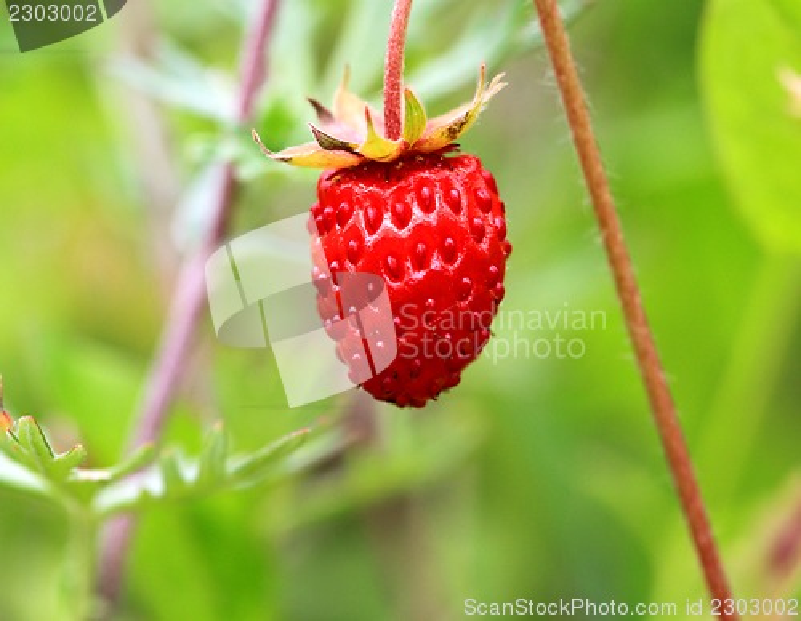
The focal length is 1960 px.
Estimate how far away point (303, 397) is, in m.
0.153
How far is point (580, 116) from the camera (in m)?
0.108
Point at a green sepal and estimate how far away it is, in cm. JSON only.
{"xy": [458, 117], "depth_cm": 10.8}
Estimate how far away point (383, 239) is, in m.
0.110
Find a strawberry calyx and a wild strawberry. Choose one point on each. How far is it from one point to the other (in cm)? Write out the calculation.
Strawberry calyx: pixel (367, 128), depth ≈ 10.9 cm
Wild strawberry: pixel (407, 237), depth ≈ 10.9 cm
Difference in the image plane ≈ 0.6 cm
Depth difference = 10.9 - 10.9 = 0.0 cm
Distance = √(difference in the image plane² + depth difference²) = √(0.6² + 0.0²) = 0.6 cm
